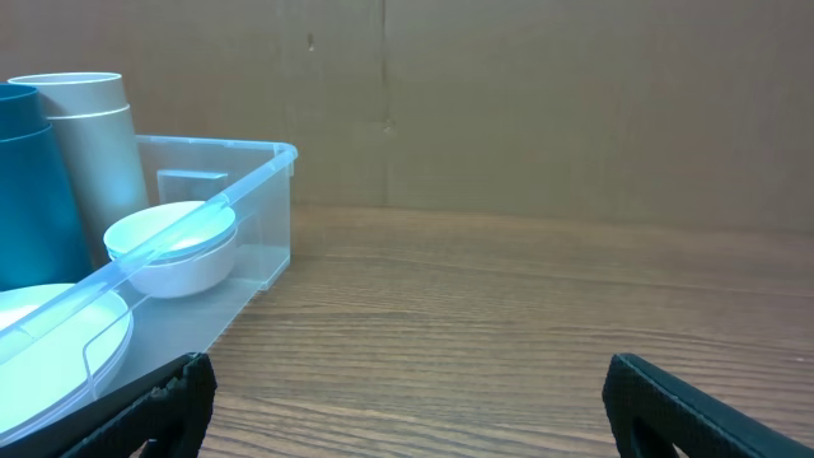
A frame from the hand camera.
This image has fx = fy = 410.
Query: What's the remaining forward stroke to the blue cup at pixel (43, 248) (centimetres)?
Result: 25.5 centimetres.
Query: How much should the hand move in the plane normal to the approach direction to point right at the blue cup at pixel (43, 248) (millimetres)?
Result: Left 328 millimetres, then down 100 millimetres.
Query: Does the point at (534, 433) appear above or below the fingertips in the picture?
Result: Below.
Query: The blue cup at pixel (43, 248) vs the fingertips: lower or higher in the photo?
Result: Higher.
